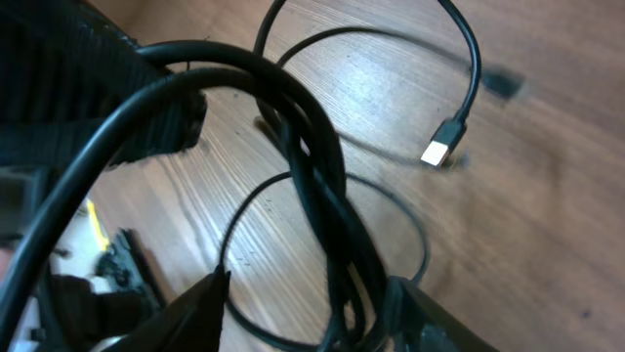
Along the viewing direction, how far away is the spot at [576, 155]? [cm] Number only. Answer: 27.9
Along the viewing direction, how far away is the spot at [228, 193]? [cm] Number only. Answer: 46.4
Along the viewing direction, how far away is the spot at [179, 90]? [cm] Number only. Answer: 7.8
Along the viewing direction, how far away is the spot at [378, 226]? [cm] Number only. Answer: 35.0
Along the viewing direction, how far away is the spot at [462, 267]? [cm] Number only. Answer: 30.3
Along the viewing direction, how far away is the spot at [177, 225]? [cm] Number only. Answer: 50.1
